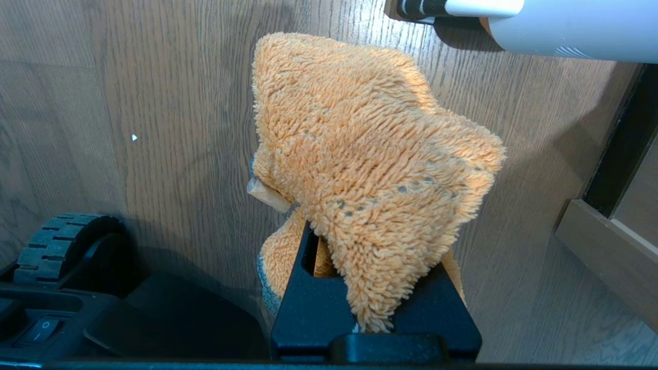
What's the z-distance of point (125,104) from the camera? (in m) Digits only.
0.405
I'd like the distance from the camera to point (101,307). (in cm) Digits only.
30.3
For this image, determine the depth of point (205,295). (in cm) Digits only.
46.9
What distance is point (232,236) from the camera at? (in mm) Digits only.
478
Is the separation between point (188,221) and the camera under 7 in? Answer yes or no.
No.
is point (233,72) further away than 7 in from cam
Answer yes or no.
Yes.
